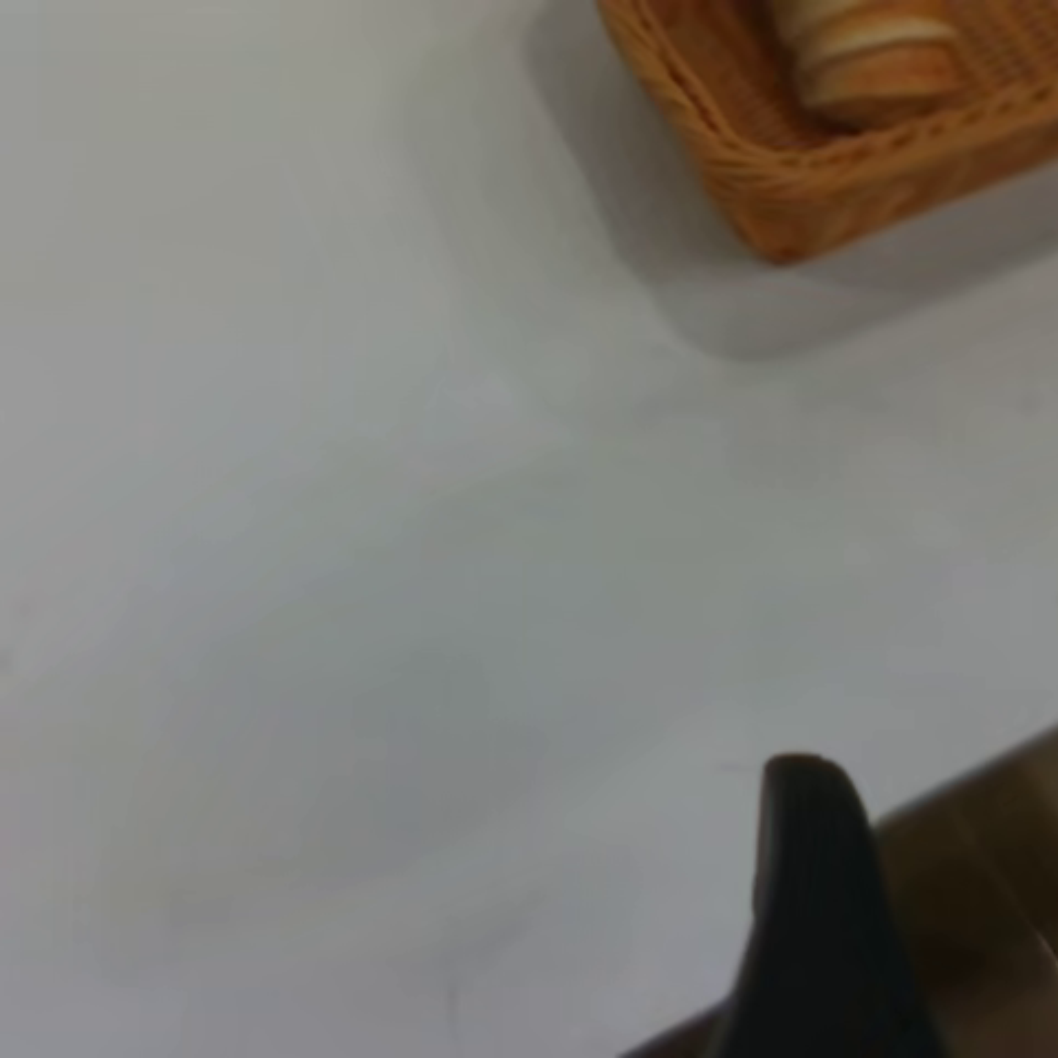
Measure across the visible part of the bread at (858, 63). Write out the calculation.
Physical span ≈ 6.0 cm
Edge pixels: (794, 63), (957, 63)
Span in pixels = 957 - 794 = 163 px
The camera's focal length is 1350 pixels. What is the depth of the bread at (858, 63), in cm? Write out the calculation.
Depth = focal length · physical span / span in pixels = 1350 · 6.0 / 163 = 49.7 cm
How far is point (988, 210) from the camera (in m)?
0.525
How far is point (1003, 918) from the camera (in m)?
1.310
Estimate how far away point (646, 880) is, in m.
0.415
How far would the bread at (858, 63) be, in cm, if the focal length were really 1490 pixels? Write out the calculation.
Depth = focal length · physical span / span in pixels = 1490 · 6.0 / 163 = 54.8 cm
